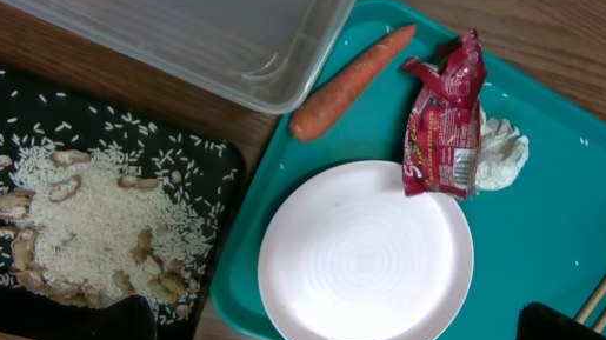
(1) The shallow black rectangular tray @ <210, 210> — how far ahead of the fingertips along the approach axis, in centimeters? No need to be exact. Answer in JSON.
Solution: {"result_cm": 21}
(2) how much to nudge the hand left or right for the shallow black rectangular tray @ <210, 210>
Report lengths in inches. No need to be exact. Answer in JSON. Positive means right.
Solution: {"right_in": -4}
